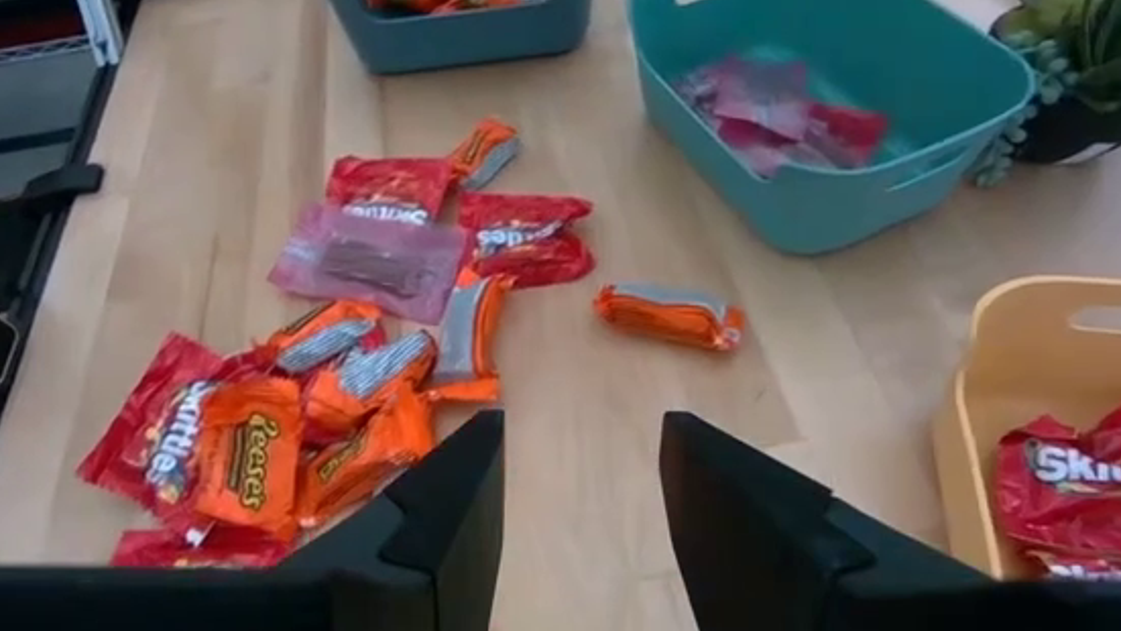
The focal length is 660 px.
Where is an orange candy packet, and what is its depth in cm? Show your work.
Pixel: (680, 316)
Edges: (595, 299), (740, 328)
Size in the image = √((740 − 595)² + (328 − 299)²) = 148 px
Physical size ≈ 7.7 cm
Depth = focal length × physical size ÷ size in the image = 660 × 7.7 ÷ 148 = 34.3 cm
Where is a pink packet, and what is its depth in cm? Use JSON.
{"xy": [355, 259], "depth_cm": 39.6}
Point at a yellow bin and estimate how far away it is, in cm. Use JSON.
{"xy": [1060, 367], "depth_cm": 28.3}
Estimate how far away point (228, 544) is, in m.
0.305
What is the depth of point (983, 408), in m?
0.299
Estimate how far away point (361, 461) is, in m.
0.298
